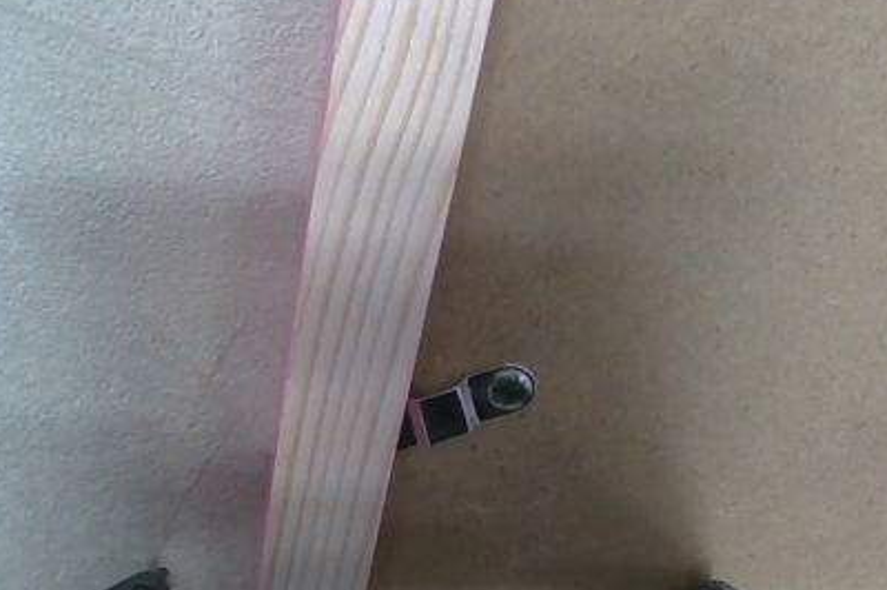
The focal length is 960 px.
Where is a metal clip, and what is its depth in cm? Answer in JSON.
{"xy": [491, 395], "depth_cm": 13.4}
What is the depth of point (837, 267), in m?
0.130
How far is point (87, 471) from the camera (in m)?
0.136
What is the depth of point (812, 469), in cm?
14.8
